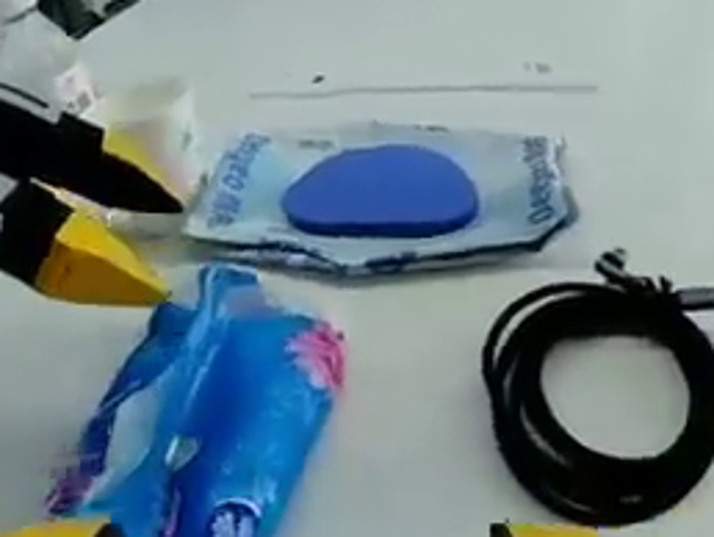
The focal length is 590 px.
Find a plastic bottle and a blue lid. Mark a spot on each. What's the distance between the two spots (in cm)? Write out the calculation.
Plastic bottle: at (37, 62), depth ~ 33.0 cm
Blue lid: at (394, 189), depth ~ 33.1 cm
Offset across the image ~ 23.5 cm
Depth offset = 33.1 - 33.0 = 0.1 cm
Distance = sqrt(offset across the image**2 + depth offset**2) = sqrt(23.5**2 + 0.1**2) = 23.5 cm
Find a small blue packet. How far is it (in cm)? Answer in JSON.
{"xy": [197, 444], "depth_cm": 21.0}
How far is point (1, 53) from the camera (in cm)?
32.4
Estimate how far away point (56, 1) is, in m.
3.192
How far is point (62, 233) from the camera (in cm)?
19.3
